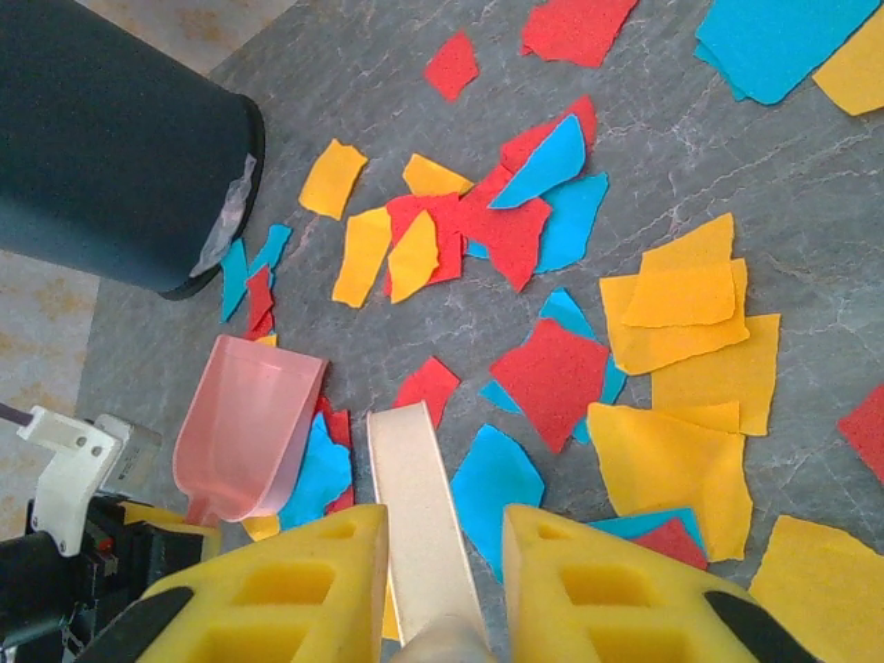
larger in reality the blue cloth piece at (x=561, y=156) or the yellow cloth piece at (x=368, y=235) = yellow cloth piece
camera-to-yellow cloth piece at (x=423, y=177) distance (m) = 0.371
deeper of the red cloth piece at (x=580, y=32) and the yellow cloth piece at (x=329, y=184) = yellow cloth piece
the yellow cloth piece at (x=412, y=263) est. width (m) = 0.050
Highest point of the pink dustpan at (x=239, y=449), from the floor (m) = 0.032
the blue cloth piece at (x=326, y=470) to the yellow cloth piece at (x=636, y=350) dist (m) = 0.222
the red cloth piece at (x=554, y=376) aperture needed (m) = 0.052
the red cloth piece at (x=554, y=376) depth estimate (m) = 0.277
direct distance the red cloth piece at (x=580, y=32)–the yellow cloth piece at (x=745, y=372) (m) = 0.218
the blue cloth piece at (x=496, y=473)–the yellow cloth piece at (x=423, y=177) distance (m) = 0.203
